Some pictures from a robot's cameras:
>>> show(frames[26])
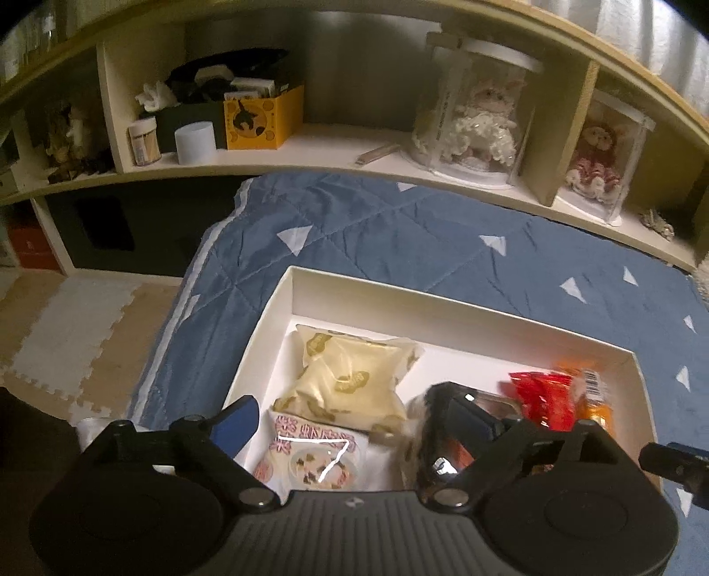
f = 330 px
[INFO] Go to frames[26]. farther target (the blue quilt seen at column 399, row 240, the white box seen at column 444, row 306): blue quilt
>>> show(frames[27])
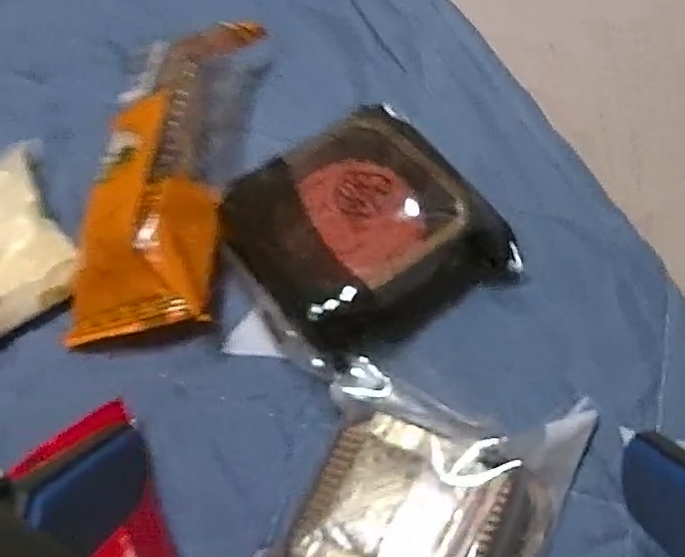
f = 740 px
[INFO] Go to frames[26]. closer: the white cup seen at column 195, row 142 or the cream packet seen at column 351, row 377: cream packet
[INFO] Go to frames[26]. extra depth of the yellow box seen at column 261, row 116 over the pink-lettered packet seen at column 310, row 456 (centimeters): 23.2
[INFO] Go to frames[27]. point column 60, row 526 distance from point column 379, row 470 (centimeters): 9.6
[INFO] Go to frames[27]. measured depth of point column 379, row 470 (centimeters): 18.1
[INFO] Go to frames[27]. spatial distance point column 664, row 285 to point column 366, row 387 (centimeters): 10.1
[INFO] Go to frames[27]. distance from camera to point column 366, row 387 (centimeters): 21.6
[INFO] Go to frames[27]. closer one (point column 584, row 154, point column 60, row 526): point column 60, row 526
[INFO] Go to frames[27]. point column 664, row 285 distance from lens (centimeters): 22.4
